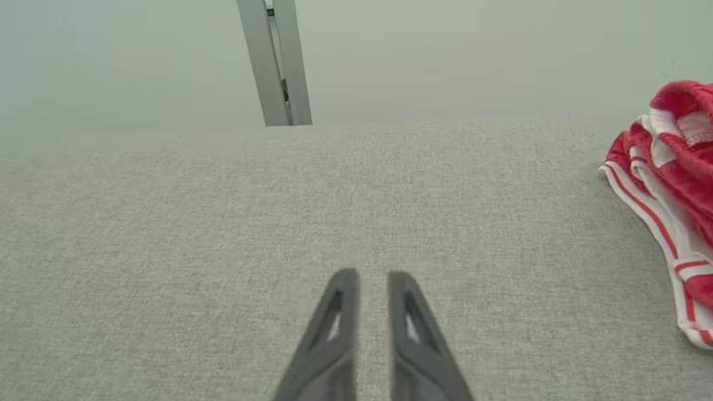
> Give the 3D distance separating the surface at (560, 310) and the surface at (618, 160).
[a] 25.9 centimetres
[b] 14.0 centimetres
b
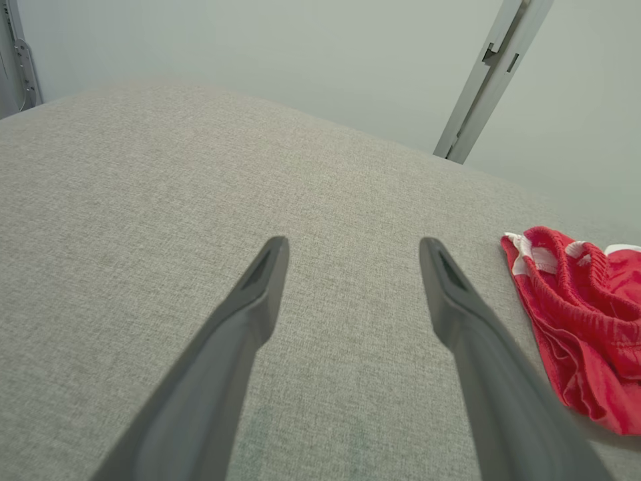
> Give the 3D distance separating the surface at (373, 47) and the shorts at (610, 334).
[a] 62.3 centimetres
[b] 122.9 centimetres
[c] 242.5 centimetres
a
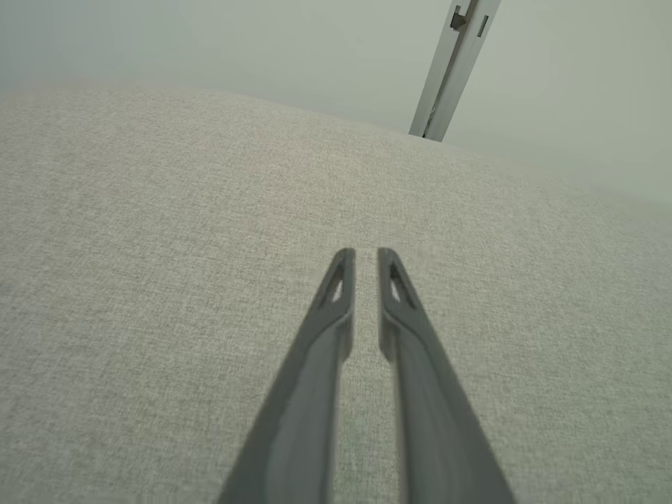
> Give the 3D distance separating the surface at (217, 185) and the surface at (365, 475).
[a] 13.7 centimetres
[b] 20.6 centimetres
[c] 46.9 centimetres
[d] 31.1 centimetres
b
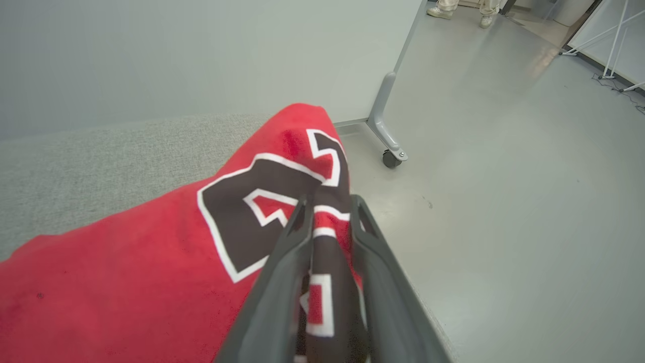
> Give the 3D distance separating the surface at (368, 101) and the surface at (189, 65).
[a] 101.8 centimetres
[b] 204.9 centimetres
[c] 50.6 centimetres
c
